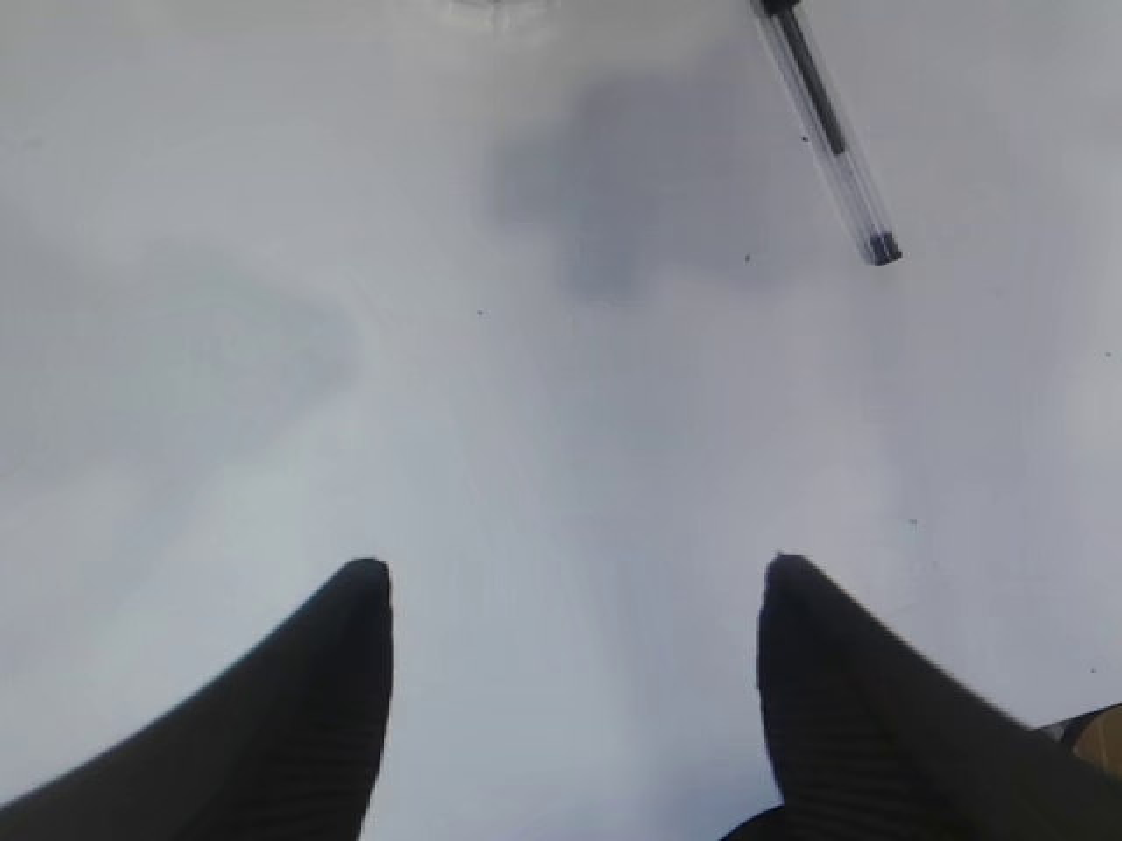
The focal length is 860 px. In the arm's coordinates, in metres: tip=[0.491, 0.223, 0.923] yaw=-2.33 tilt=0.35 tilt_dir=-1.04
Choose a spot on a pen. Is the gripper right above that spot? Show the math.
Pen: pixel (789, 39)
Where the gripper would land: (523, 480)
Offset right in the picture ≈ 0.079 m
Offset up in the picture ≈ 0.134 m
Picture right, in the arm's axes = (cos(yaw), sin(yaw)) = (cos(-2.33), sin(-2.33)) = (-0.688, -0.725)
Picture up, in the arm's axes = (-sin(yaw), cos(yaw)) = (0.725, -0.688)
Move = offset right * picture right + offset up * picture up = 0.079 * (-0.688, -0.725) + 0.134 * (0.725, -0.688) = (0.043, -0.149) m
New position = tip + move = (0.491, 0.223) + (0.043, -0.149) = (0.534, 0.074) m
Length of the move = sqrt(0.043^2 + (-0.149)^2) = 0.155 m
Lined up (within 0.02 m)? 0.155 >= 0.02, so no
